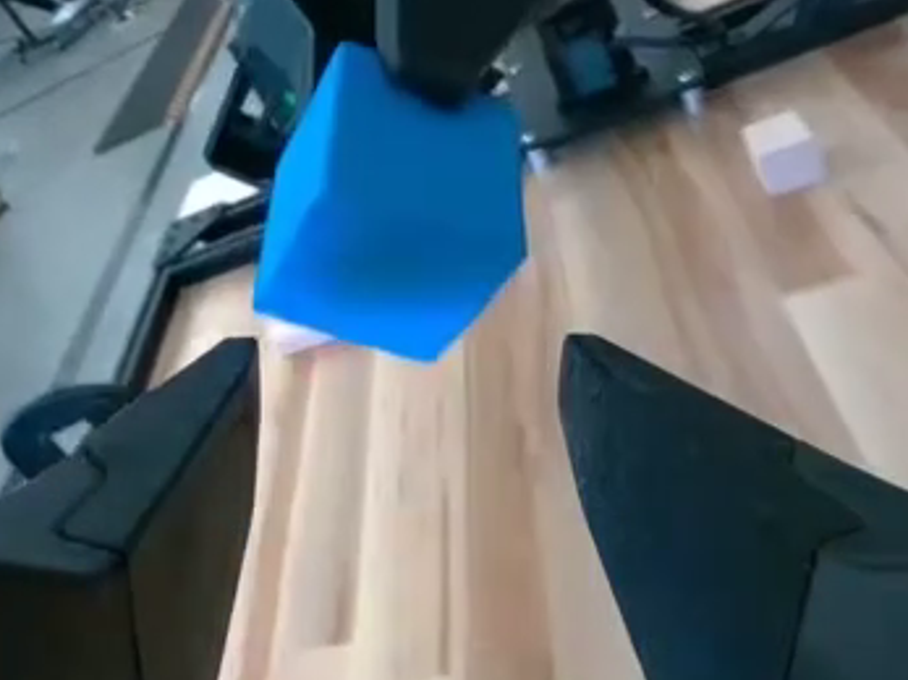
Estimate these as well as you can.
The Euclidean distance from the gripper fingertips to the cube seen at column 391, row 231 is 2 cm.
